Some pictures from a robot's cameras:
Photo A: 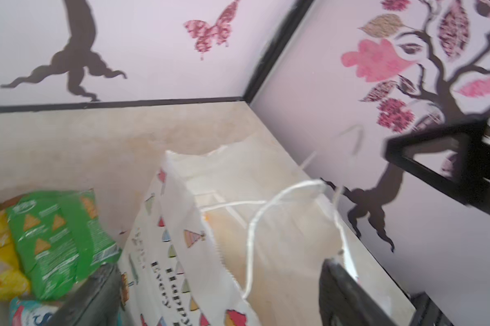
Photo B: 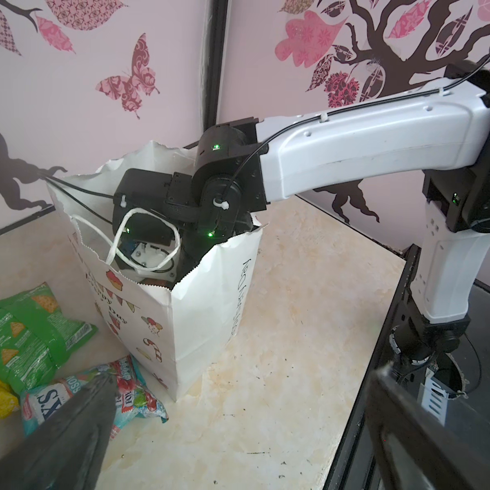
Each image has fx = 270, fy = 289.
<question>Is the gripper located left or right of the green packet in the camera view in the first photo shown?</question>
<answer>right</answer>
